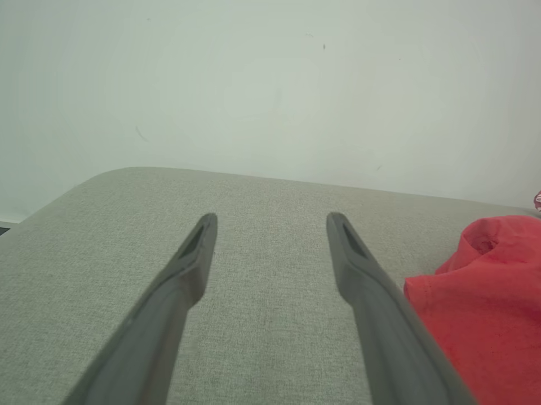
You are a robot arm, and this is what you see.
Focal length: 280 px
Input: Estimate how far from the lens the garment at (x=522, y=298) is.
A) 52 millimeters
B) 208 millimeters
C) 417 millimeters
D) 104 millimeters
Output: B
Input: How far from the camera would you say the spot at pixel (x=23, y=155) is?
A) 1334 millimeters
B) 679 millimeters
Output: B
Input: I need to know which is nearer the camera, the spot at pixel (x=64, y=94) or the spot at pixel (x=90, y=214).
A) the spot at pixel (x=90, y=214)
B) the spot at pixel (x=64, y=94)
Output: A
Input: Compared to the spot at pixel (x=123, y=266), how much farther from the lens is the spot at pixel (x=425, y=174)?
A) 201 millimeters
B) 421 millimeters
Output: B
